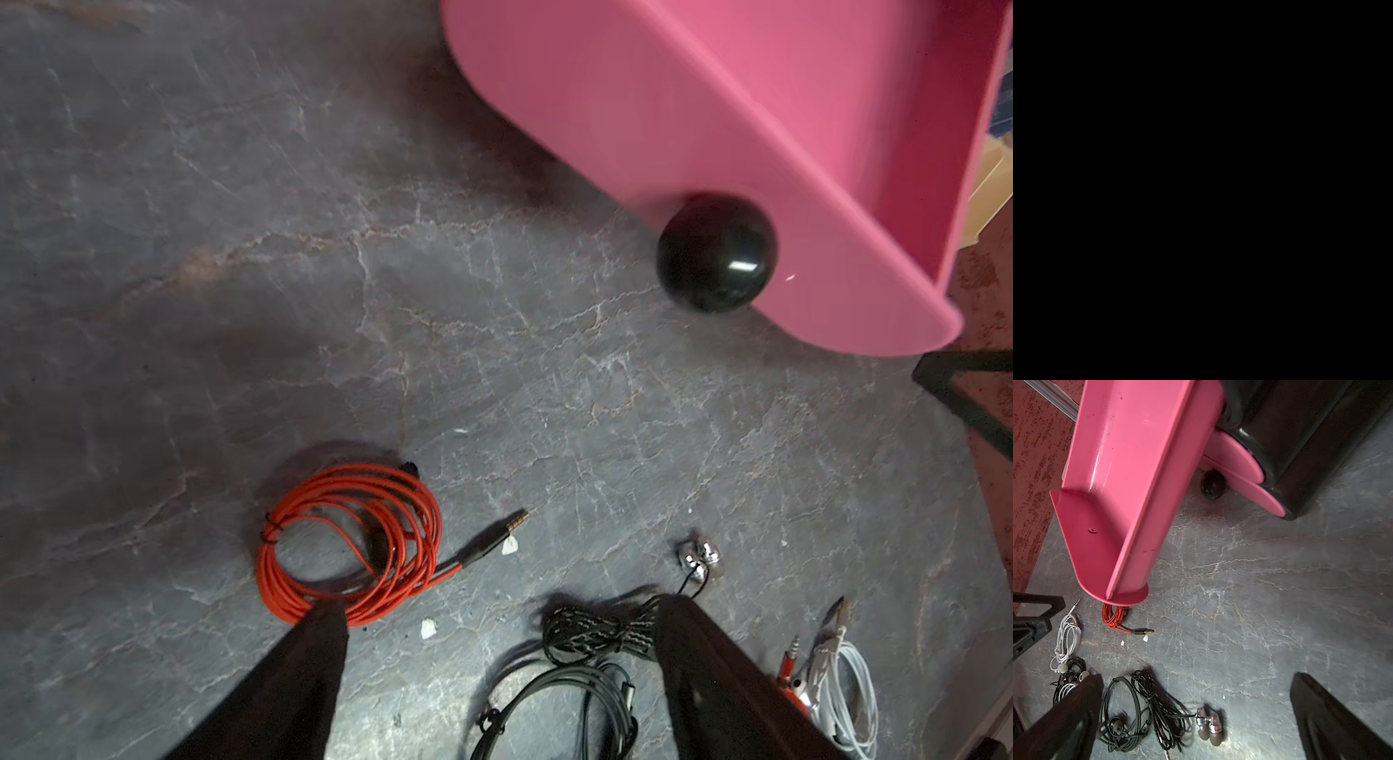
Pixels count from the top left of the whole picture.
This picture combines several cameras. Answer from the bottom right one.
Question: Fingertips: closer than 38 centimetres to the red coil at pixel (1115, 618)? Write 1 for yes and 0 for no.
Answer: 1

